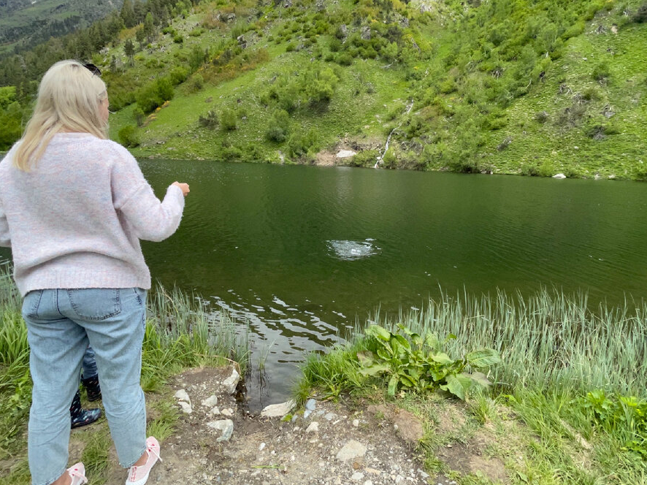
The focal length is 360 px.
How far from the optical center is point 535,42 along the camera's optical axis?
48133mm

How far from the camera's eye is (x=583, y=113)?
39.5 meters

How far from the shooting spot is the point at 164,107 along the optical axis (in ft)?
199

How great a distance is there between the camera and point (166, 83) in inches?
2430

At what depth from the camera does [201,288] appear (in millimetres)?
9982

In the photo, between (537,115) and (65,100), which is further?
(537,115)

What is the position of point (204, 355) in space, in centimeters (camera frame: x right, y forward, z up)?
(-178, 550, -166)

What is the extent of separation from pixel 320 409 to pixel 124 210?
3.08 m

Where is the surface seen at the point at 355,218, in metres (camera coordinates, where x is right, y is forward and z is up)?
(1.62, 18.01, 1.30)

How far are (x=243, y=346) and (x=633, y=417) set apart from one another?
5453mm

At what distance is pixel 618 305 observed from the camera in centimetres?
933

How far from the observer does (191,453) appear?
3.37 m

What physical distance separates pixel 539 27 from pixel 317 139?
36826 mm

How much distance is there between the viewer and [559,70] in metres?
43.8

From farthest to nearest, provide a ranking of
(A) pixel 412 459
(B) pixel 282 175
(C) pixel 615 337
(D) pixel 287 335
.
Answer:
(B) pixel 282 175 → (D) pixel 287 335 → (C) pixel 615 337 → (A) pixel 412 459

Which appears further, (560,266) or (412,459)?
(560,266)

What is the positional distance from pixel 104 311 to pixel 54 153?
101 centimetres

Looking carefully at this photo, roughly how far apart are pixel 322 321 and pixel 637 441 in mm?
5824

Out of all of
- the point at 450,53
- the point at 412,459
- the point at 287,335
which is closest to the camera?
the point at 412,459

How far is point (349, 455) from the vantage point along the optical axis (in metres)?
3.35

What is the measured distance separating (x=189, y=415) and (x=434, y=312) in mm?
6335

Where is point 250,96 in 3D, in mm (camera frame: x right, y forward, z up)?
(-11739, 55274, 23684)

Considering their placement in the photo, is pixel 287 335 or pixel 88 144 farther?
pixel 287 335
